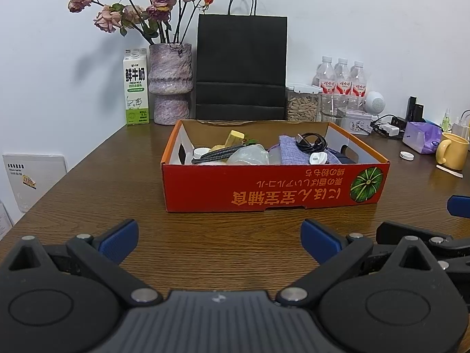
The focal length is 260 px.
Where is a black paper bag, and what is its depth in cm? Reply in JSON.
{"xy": [242, 65], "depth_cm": 67.4}
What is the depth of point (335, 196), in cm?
33.1
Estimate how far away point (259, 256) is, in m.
0.260
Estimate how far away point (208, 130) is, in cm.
52.0
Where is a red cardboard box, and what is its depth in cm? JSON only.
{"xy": [256, 192], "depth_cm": 32.0}
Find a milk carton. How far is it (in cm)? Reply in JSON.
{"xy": [136, 86], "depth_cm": 71.2}
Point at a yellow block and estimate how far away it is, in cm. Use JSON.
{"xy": [235, 136], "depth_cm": 37.7}
